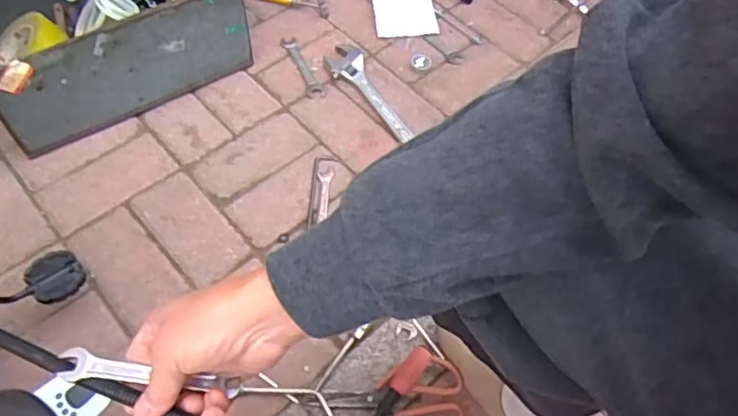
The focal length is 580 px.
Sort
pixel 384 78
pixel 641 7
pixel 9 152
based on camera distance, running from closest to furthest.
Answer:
pixel 641 7, pixel 9 152, pixel 384 78

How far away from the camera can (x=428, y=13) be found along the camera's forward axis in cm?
110.9

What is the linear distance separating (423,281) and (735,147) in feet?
0.514

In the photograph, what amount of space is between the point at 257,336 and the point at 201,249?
513 millimetres

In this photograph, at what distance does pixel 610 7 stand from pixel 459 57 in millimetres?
789

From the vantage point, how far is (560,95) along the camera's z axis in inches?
11.81

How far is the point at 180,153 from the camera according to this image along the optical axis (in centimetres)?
90.7

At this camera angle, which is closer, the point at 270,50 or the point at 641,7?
the point at 641,7

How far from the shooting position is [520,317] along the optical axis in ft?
1.364

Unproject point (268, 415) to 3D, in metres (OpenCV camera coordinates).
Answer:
(-0.123, 0.254, 0.715)

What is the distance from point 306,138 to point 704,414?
0.699 m

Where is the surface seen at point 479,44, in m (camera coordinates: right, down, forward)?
(0.203, -0.300, 1.070)

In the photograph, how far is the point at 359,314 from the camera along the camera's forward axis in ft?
1.127

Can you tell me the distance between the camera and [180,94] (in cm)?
96.7

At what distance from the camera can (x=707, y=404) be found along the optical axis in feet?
1.177

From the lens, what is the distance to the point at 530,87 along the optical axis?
31.3 centimetres

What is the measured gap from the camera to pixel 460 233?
1.048 ft

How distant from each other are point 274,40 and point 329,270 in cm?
81.3

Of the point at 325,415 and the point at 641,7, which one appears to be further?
the point at 325,415

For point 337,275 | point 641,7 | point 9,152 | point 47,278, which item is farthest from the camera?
point 9,152

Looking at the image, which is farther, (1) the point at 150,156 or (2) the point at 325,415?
(1) the point at 150,156

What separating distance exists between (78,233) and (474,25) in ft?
2.523

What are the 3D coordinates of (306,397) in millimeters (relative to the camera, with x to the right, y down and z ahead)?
(-77, 234, 722)
